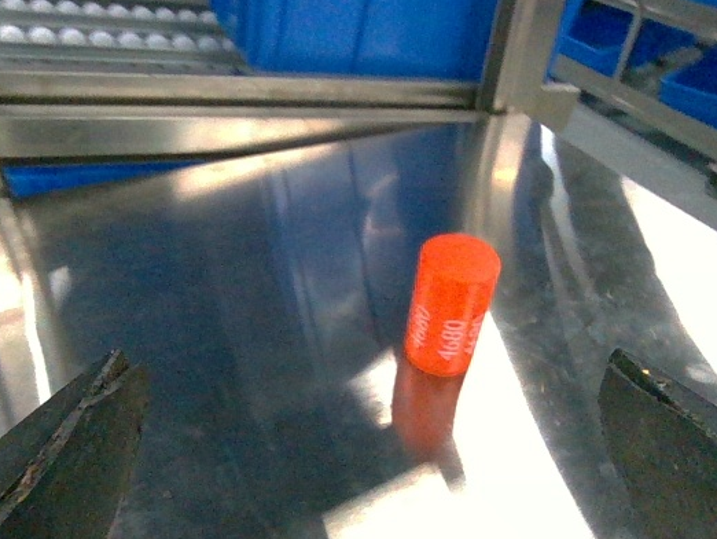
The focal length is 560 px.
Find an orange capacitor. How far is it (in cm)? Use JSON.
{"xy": [460, 267], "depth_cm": 32.1}
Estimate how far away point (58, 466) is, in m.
0.072
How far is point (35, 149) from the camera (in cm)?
52.7
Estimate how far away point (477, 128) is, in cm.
70.6
